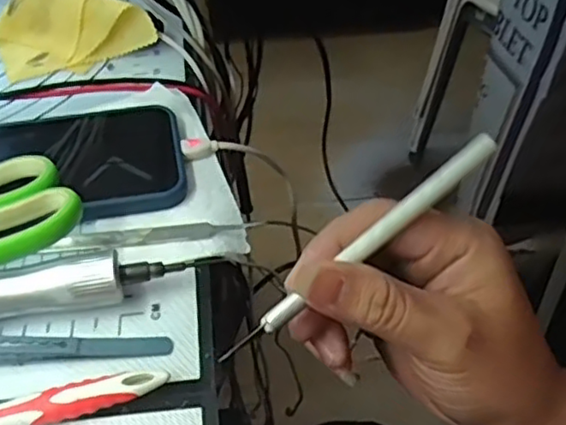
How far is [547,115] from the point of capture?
105.8 centimetres

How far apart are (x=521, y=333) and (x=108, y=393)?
0.531 feet

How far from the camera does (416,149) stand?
1.414 m

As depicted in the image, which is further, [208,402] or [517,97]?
[517,97]

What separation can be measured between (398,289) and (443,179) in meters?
0.046

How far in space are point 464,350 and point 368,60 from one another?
4.863 feet

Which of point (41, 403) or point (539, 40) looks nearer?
point (41, 403)

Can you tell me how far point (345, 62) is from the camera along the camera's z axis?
1.650 m

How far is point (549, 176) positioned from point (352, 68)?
66.6 cm

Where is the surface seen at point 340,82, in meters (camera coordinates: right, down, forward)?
(0.146, -0.332, 1.663)

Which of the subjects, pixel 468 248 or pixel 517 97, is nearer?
pixel 468 248

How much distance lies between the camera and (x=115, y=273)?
263 mm

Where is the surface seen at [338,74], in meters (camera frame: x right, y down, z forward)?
(0.142, -0.354, 1.664)

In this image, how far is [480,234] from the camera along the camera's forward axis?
26.4cm

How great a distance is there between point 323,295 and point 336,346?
3.8 centimetres

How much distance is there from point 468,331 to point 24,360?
174 millimetres

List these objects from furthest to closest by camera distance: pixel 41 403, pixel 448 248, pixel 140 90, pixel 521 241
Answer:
pixel 521 241
pixel 140 90
pixel 448 248
pixel 41 403

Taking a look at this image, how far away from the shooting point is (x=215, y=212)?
31.5 cm

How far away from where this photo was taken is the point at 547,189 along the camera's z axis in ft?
3.781

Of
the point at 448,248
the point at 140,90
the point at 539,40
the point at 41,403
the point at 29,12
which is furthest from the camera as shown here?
the point at 539,40

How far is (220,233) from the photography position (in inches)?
11.90

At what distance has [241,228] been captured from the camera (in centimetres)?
30.4

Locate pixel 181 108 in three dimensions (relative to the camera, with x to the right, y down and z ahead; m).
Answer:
(-0.057, -0.058, 0.360)
